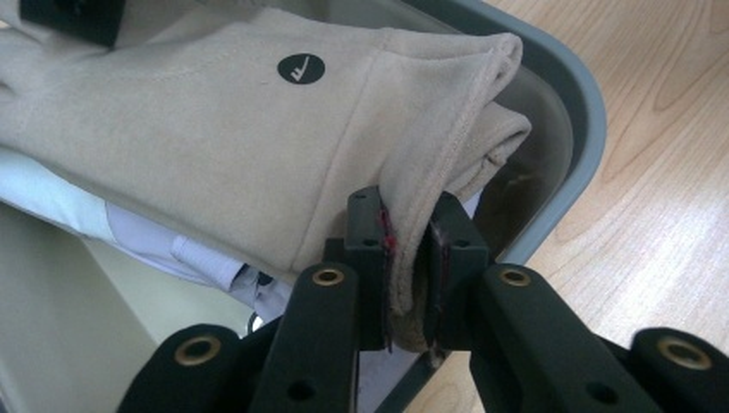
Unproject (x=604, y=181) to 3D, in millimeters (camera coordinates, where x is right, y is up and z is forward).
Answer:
(117, 12, 181)

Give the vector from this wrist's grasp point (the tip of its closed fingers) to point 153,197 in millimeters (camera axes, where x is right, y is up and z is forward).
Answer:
(-79, 11, 8)

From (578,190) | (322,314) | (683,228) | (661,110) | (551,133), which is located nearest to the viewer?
(322,314)

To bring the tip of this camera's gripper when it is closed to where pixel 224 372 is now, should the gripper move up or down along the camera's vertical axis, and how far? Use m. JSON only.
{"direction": "down", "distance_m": 0.016}

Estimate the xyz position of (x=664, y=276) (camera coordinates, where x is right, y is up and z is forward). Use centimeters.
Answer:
(13.2, -3.0, 16.3)

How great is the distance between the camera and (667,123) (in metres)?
0.187

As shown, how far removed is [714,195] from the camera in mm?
171

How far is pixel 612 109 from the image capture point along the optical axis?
194 millimetres

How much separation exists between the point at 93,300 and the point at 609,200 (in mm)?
268

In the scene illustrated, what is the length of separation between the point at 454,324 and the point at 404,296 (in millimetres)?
14

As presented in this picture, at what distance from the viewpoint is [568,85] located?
106mm

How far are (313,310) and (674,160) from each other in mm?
201

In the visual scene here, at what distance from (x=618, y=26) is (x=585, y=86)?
0.510 feet

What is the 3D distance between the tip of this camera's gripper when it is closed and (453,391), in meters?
0.091

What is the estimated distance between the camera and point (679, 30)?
0.669 ft

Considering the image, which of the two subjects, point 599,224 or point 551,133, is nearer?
point 551,133

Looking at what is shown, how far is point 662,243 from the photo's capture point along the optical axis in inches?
6.60

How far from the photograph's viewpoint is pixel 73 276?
202mm

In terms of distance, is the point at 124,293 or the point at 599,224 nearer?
the point at 599,224

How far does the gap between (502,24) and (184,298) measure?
189 millimetres

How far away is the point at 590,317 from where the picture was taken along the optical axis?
16.1cm

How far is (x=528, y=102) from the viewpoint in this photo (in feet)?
0.350

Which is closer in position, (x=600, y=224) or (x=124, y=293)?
(x=600, y=224)

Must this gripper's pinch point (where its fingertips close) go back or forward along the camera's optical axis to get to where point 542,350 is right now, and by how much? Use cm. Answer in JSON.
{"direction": "back", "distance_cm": 6.0}

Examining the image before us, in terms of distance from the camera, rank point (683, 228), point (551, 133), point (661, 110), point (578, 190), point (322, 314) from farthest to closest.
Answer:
point (661, 110) > point (683, 228) > point (551, 133) > point (578, 190) > point (322, 314)

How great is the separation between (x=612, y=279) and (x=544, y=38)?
11.6 centimetres

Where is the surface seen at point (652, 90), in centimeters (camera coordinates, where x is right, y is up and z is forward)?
(15.1, 6.1, 19.4)
